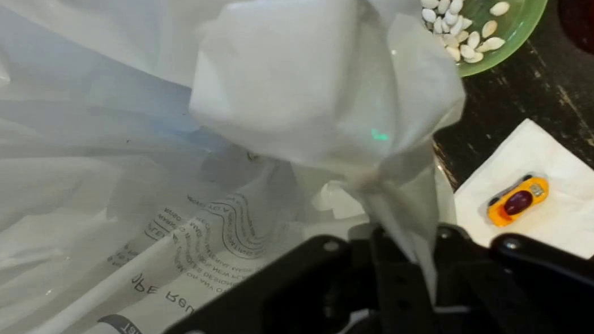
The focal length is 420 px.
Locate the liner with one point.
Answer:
(288, 69)

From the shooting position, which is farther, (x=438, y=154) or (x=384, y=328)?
(x=438, y=154)

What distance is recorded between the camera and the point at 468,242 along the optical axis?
121mm

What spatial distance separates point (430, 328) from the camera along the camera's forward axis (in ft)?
0.258

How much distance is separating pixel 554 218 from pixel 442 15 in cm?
26.7

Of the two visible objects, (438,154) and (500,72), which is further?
(438,154)

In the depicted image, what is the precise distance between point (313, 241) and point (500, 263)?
2.08 inches

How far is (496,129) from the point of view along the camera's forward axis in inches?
18.33

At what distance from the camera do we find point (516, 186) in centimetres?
47.1

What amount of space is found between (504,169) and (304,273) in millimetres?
437

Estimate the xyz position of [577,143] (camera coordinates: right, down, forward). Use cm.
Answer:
(31.3, -2.6, 44.7)

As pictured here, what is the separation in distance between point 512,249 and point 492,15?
15.73 inches

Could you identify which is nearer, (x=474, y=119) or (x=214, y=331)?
(x=214, y=331)

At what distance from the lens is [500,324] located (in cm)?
8.0

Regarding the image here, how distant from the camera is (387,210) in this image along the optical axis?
130mm

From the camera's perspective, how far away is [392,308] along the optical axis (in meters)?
0.086

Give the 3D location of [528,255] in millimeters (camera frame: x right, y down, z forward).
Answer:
(63, 24, 111)

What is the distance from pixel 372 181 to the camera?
0.413ft
